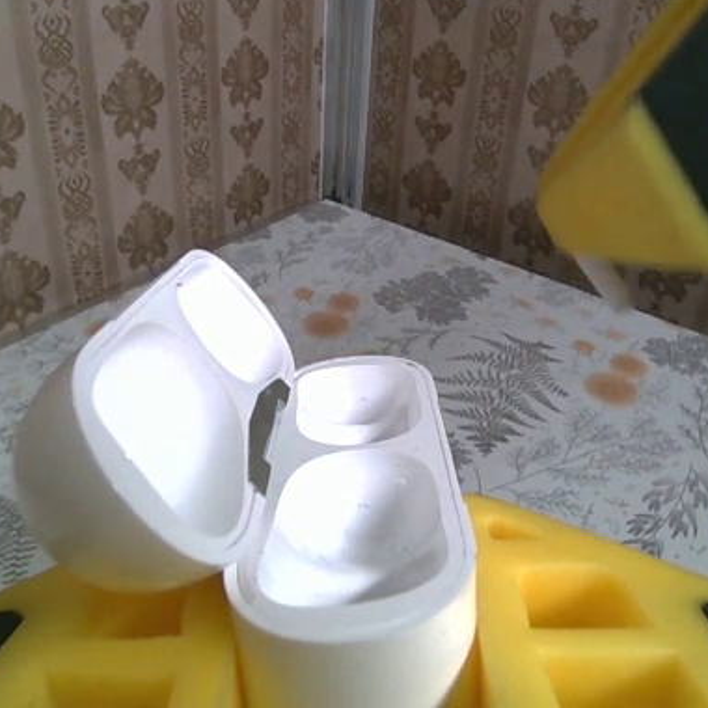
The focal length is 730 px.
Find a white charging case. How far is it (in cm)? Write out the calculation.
Location: (181, 457)
Edges: (83, 349), (473, 636)
Apparent span = √((473 − 83)² + (636 − 349)²) = 484 px
Real span ≈ 3.8 cm
Distance = focal length × real span ÷ apparent span = 730 × 3.8 ÷ 484 = 5.7 cm
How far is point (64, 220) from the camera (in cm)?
63.6
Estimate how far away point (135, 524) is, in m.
0.050
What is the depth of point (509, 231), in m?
0.812
